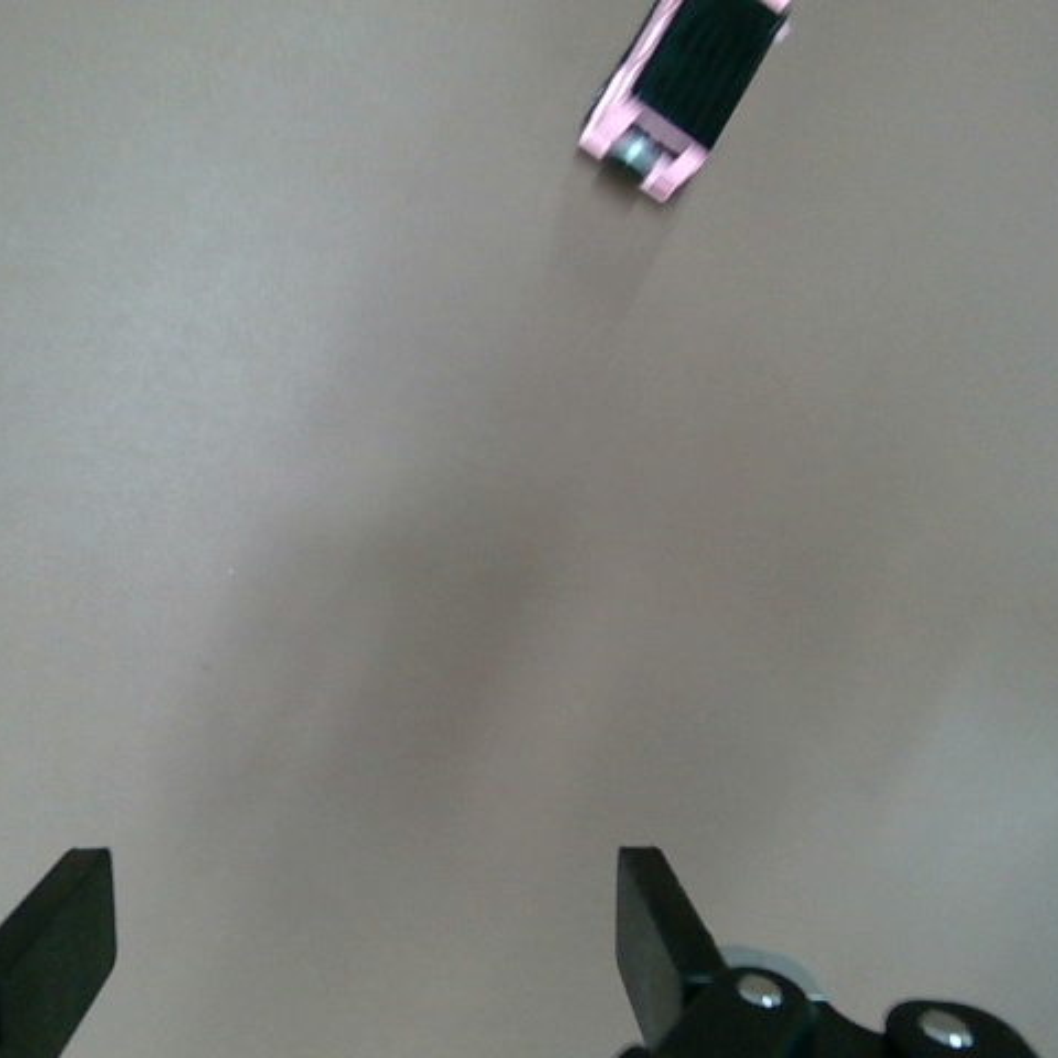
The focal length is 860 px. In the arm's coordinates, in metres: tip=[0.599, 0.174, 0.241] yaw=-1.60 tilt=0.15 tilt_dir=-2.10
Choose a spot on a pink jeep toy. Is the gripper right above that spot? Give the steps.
Pink jeep toy: pixel (662, 111)
Going straight down, the gripper lands at: (332, 592)
Offset right in the picture ≈ 0.136 m
Offset up in the picture ≈ 0.201 m
Picture right, in the arm's axes = (cos(yaw), sin(yaw)) = (cos(-1.60), sin(-1.60)) = (-0.029, -1.000)
Picture up, in the arm's axes = (-sin(yaw), cos(yaw)) = (1.000, -0.029)
Move = offset right · picture right + offset up · picture up = 0.136 · (-0.029, -1.000) + 0.201 · (1.000, -0.029) = (0.197, -0.142) m
Goal = tip + move = (0.599, 0.174) + (0.197, -0.142) = (0.796, 0.032) m
Distance to move = √(0.197² + (-0.142)²) = 0.243 m
Lined up (within 0.02 m)? 0.243 ≥ 0.02, so no
